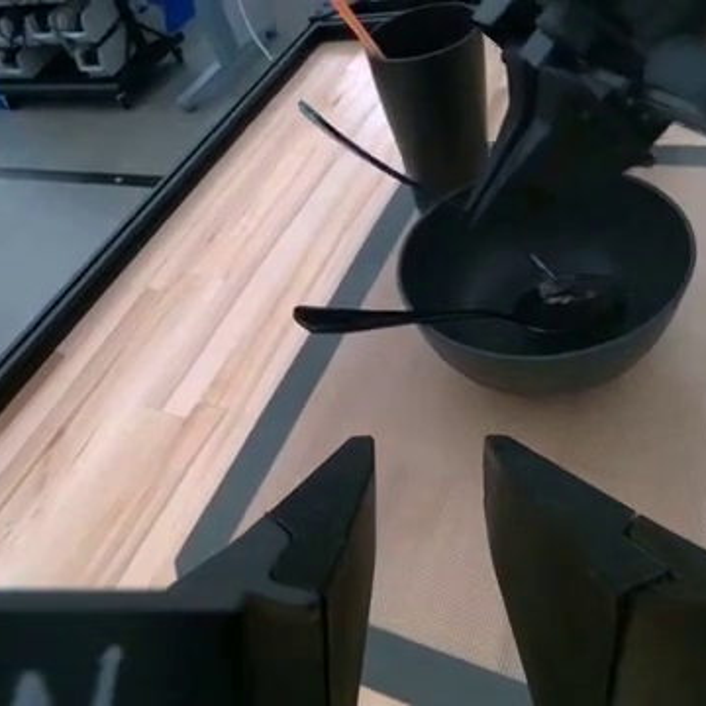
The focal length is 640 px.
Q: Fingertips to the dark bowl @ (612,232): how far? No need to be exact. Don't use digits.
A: thirty centimetres
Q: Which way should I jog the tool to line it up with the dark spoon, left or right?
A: right
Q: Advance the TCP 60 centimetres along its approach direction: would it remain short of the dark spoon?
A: nope
